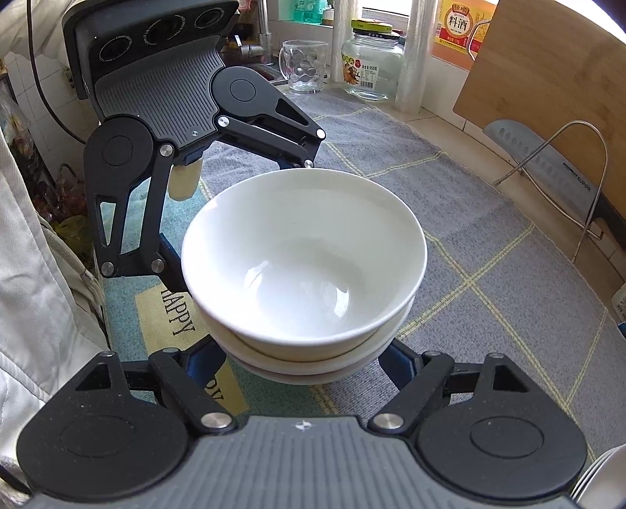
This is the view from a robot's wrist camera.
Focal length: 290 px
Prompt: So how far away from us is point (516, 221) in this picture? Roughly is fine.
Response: approximately 27 centimeters

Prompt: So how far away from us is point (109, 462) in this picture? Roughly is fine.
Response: approximately 4 centimeters

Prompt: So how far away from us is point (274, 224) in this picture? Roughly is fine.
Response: approximately 15 centimeters

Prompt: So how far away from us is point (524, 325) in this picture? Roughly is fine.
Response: approximately 20 centimeters

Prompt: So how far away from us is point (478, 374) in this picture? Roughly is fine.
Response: approximately 8 centimeters

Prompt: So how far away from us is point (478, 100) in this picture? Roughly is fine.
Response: approximately 29 centimeters

